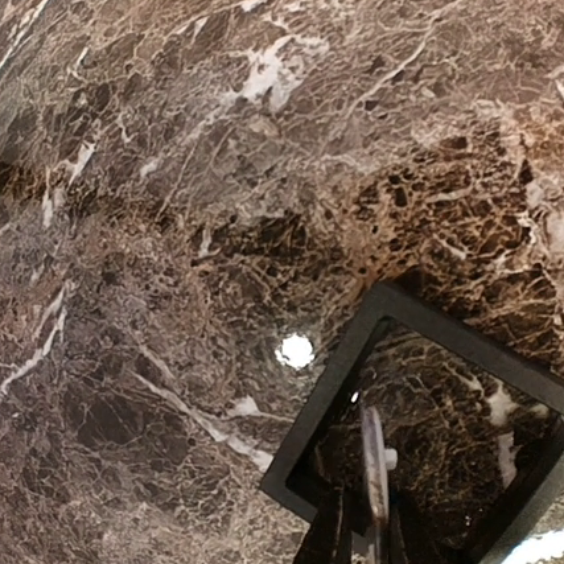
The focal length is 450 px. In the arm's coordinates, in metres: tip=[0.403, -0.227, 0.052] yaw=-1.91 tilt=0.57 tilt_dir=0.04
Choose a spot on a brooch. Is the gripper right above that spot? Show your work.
Brooch: pixel (375, 477)
Where the gripper would land: (360, 510)
Offset right in the image: about 0.005 m
Offset up in the image: about 0.010 m
Image right, in the arm's axes = (cos(yaw), sin(yaw)) = (cos(-1.91), sin(-1.91)) = (-0.333, -0.943)
Image up, in the arm's axes = (-sin(yaw), cos(yaw)) = (0.943, -0.333)
Move = offset right * image right + offset up * image up = 0.005 * (-0.333, -0.943) + 0.010 * (0.943, -0.333) = (0.008, -0.008) m
Target = tip + move = (0.403, -0.227) + (0.008, -0.008) = (0.411, -0.235) m
Distance to move = sqrt(0.008^2 + (-0.008)^2) = 0.011 m
Lined up (within 0.02 m)? 0.011 < 0.02, so yes
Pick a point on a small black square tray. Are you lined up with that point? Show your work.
Small black square tray: pixel (486, 353)
Where the gripper would land: (360, 510)
Offset right in the image: about 0.028 m
Offset up in the image: about 0.034 m
Image right, in the arm's axes = (cos(yaw), sin(yaw)) = (cos(-1.91), sin(-1.91)) = (-0.333, -0.943)
Image up, in the arm's axes = (-sin(yaw), cos(yaw)) = (0.943, -0.333)
Move = offset right * image right + offset up * image up = 0.028 * (-0.333, -0.943) + 0.034 * (0.943, -0.333) = (0.023, -0.038) m
Target = tip + move = (0.403, -0.227) + (0.023, -0.038) = (0.426, -0.265) m
Distance to move = sqrt(0.023^2 + (-0.038)^2) = 0.044 m
Lined up (within 0.02 m)? 0.044 >= 0.02, so no
